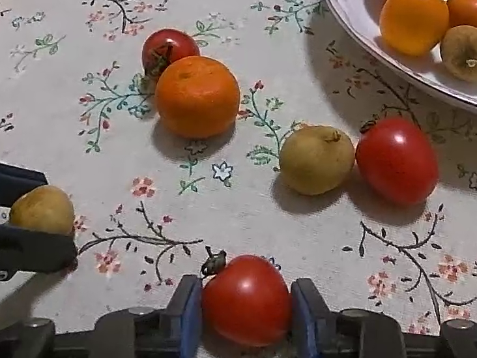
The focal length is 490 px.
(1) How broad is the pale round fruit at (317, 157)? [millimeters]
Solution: 28 mm
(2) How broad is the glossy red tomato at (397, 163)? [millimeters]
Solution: 34 mm
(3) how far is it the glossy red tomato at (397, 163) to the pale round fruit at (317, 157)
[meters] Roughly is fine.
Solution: 0.03 m
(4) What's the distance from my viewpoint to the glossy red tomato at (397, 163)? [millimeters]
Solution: 171 mm
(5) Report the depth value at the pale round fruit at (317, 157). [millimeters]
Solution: 176 mm
